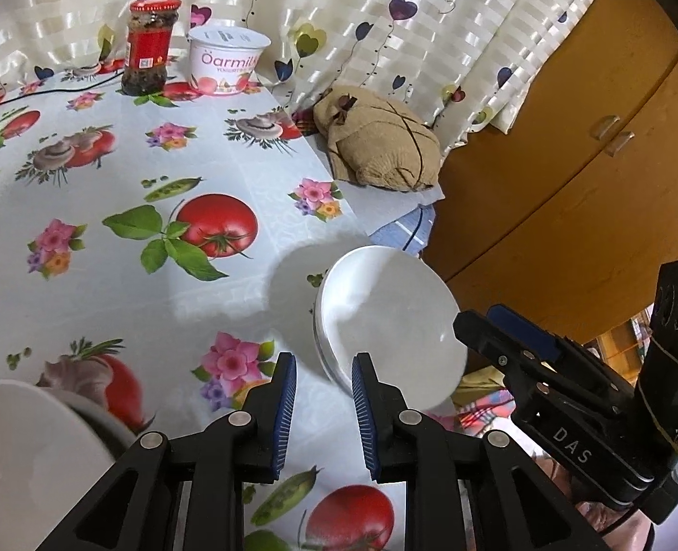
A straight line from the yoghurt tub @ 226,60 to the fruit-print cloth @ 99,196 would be 230 millimeters long.
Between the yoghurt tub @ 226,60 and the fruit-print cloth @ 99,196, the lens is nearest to the fruit-print cloth.
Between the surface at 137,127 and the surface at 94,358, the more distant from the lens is the surface at 137,127.
